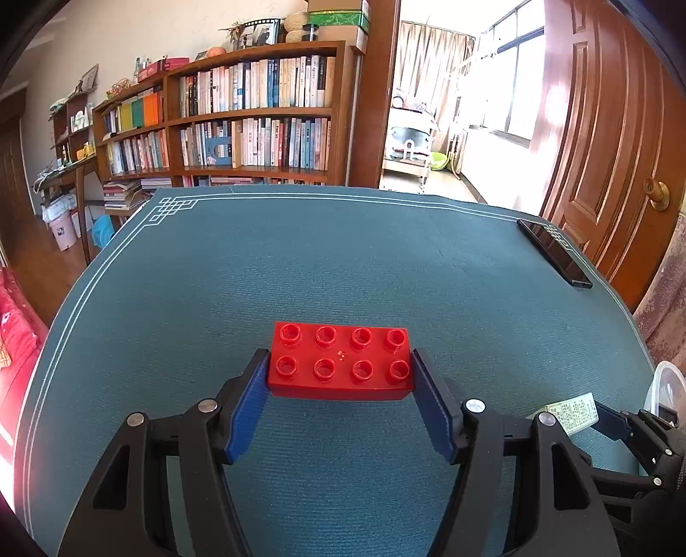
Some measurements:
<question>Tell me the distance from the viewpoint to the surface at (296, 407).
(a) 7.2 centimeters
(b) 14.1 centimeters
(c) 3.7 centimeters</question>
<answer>(b) 14.1 centimeters</answer>
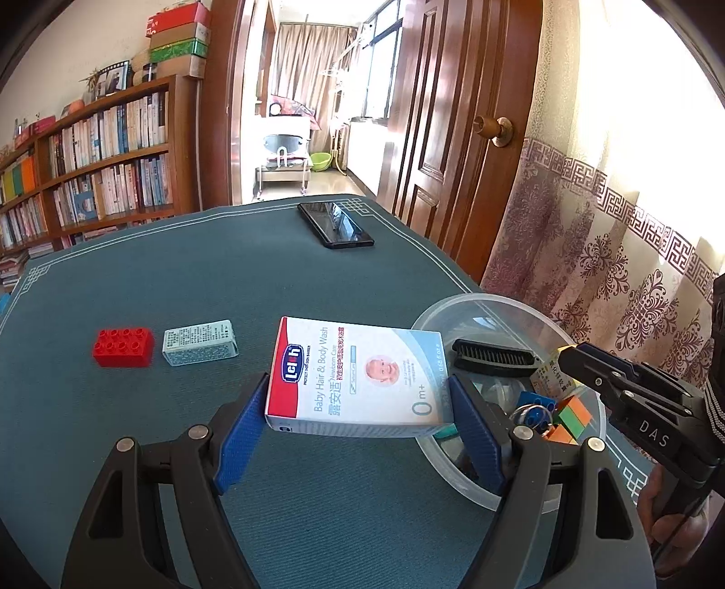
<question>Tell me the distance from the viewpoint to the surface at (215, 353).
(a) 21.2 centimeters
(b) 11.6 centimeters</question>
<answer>(a) 21.2 centimeters</answer>
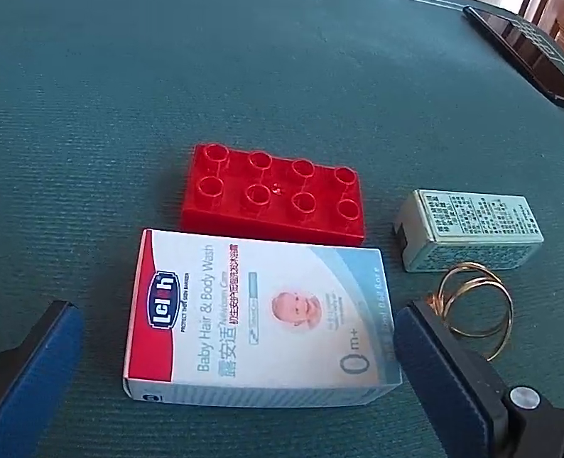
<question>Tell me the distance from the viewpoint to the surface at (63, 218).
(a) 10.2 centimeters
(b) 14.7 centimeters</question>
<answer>(b) 14.7 centimeters</answer>
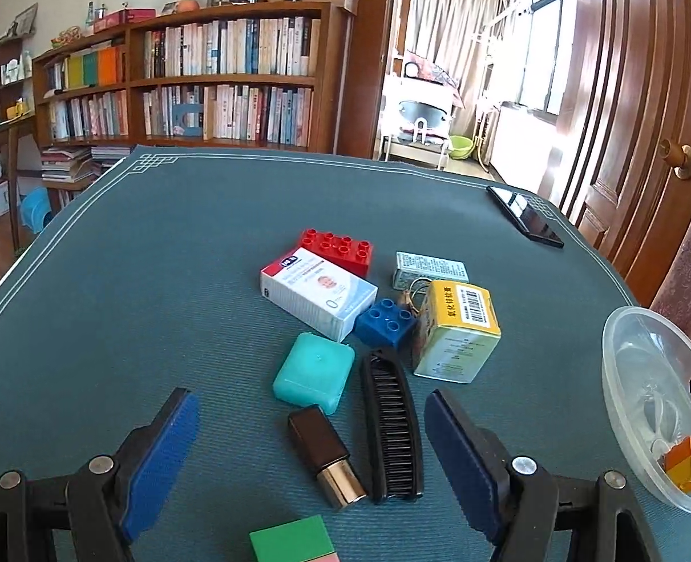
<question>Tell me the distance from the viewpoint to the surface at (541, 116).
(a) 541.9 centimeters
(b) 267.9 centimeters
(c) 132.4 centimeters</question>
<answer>(b) 267.9 centimeters</answer>
